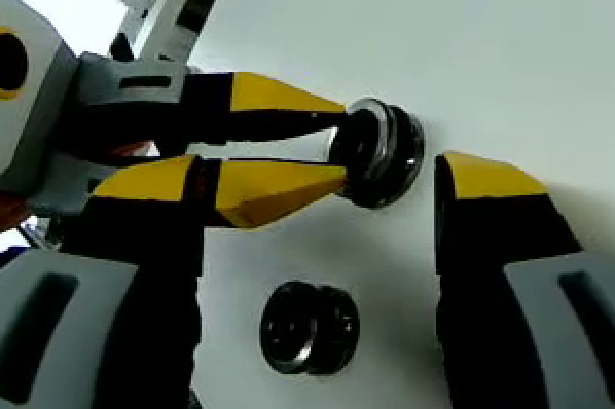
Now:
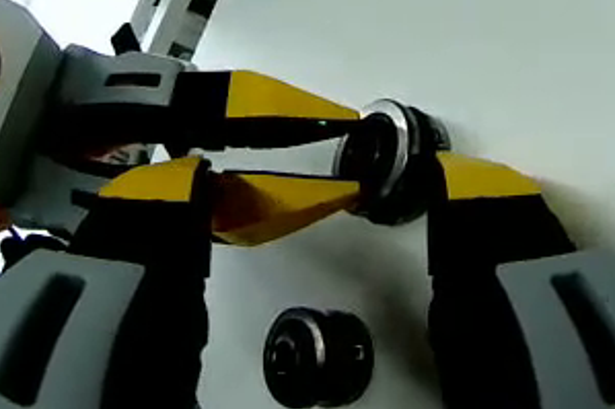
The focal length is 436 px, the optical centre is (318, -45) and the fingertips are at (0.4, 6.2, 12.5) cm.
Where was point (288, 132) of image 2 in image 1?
[284, 126]
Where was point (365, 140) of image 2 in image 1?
[351, 134]
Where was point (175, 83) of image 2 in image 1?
[184, 83]
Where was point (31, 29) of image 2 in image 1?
[52, 35]
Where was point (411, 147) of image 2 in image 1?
[390, 139]
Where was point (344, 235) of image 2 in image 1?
[334, 217]
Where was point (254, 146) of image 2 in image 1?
[252, 140]
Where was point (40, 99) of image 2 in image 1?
[59, 100]
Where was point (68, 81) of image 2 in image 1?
[84, 84]
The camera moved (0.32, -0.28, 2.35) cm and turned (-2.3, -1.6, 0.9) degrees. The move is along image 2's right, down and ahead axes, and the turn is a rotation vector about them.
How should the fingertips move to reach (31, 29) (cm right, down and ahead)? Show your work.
In image 1: (52, 35)
Lens distortion: too large to triangulate
Depth ≈ 14.5 cm
Right of the camera ≈ -11.4 cm
Down from the camera ≈ 3.0 cm
From the fingertips = (right, down, depth) - fingertips = (-11.4, 3.0, 14.5) - (0.4, 6.2, 12.5) = (-11.8, -3.2, 2.0) cm
Between the fingers? no
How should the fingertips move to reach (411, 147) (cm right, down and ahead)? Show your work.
In image 1: (390, 139)
Lens distortion: too large to triangulate
Depth ≈ 12.1 cm
Right of the camera ≈ 2.8 cm
Down from the camera ≈ 5.8 cm
From the fingertips = (right, down, depth) - fingertips = (2.8, 5.8, 12.1) - (0.4, 6.2, 12.5) = (2.4, -0.4, -0.4) cm
Between the fingers? maybe
